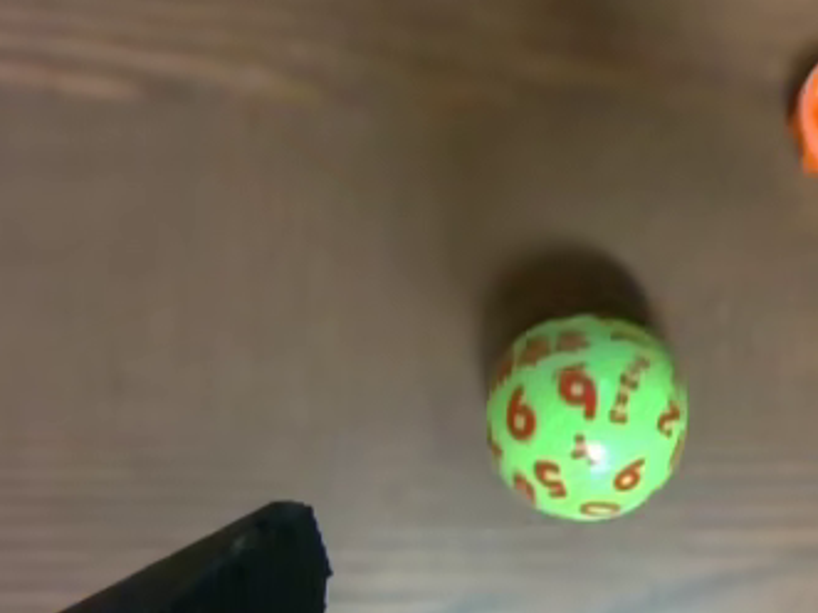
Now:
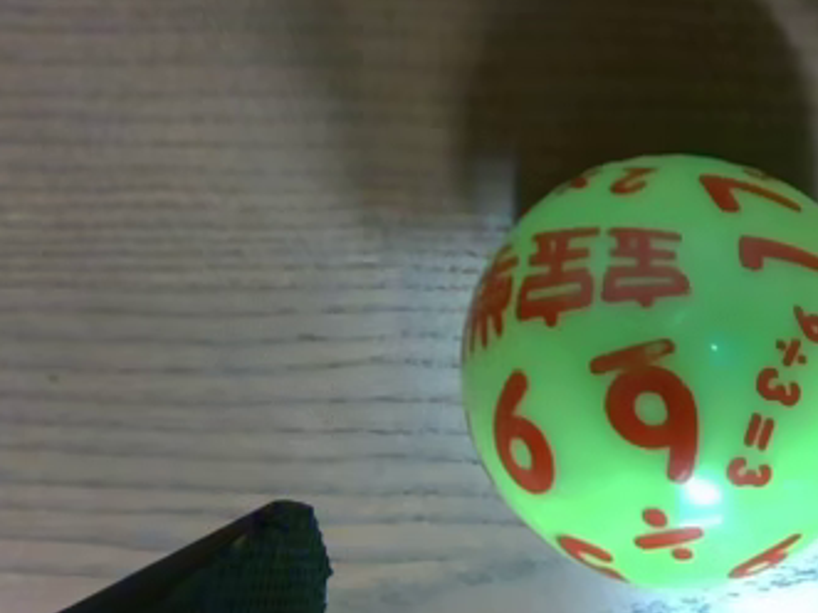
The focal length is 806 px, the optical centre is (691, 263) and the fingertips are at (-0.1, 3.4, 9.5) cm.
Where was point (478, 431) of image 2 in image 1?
[495, 422]
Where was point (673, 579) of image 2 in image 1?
[589, 483]
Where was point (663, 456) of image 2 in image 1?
[582, 407]
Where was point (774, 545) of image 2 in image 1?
[633, 462]
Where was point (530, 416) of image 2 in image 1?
[525, 402]
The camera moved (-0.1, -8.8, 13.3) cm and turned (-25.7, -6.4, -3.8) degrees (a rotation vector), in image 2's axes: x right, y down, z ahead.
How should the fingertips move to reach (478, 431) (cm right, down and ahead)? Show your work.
Match in image 1: (495, 422)
Lens distortion: small
Corrected for the turn = (495, 422) rotated by (25.7, 6.4, 3.8) degrees = (589, 44)
Shift in y = 44 - 431 = -387 px
Pixels from centre = 44 - 263 = -219 px
Depth = (focal length · move down - pixels from centre · move ahead) / shift = (806 · (-8.8) - (-219) · 13.3) / (-387) = (-7092.8 - (-2912.7)) / (-387) = -4180.1 / (-387) = 10.8 cm
Right of the camera = (x - centre x) · depth / focal length = (478 - 691) · 10.8 / 806 = -2.9 cm
Down from the camera = (y - centre y) · depth / focal length = (431 - 263) · 10.8 / 806 = 2.3 cm
From the fingertips = (right, down, depth) - fingertips = (-2.9, 2.3, 10.8) - (-0.1, 3.4, 9.5) = (-2.8, -1.1, 1.3) cm
Between the fingers? no
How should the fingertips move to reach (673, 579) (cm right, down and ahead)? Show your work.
Match in image 1: (589, 483)
Lens distortion: small
Corrected for the turn = (589, 483) rotated by (25.7, 6.4, 3.8) degrees = (680, 110)
Shift in y = 110 - 579 = -469 px
Pixels from centre = 110 - 263 = -153 px
Depth = (focal length · move down - pixels from centre · move ahead) / shift = (806 · (-8.8) - (-153) · 13.3) / (-469) = (-7092.8 - (-2034.9)) / (-469) = -5057.9 / (-469) = 10.8 cm
Right of the camera = (x - centre x) · depth / focal length = (673 - 691) · 10.8 / 806 = -0.2 cm
Down from the camera = (y - centre y) · depth / focal length = (579 - 263) · 10.8 / 806 = 4.2 cm
From the fingertips = (right, down, depth) - fingertips = (-0.2, 4.2, 10.8) - (-0.1, 3.4, 9.5) = (-0.1, 0.8, 1.3) cm
Between the fingers? maybe
